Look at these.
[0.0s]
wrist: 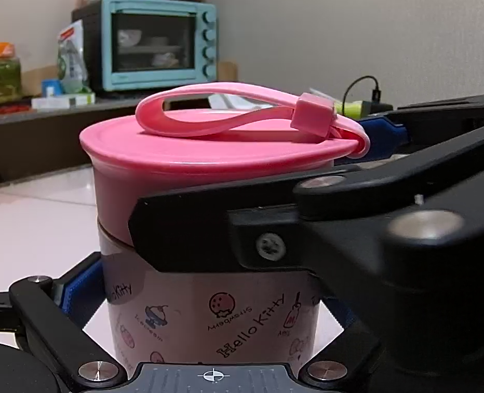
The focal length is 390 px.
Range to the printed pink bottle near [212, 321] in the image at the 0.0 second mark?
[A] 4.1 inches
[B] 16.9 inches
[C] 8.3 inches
A
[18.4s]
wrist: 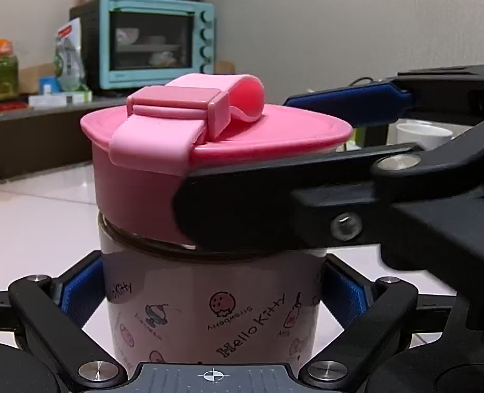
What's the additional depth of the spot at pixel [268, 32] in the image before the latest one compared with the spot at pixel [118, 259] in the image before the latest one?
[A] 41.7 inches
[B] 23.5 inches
A
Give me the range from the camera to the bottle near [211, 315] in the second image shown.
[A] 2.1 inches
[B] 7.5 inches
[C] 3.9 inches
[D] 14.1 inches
C
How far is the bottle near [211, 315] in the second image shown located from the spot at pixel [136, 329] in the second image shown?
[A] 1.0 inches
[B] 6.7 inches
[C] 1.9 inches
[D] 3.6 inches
A
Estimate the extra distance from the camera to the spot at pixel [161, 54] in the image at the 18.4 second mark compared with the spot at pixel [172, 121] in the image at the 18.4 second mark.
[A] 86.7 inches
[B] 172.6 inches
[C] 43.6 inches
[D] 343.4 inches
C
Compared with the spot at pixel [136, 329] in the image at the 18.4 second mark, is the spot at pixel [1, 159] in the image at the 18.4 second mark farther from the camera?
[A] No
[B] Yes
B
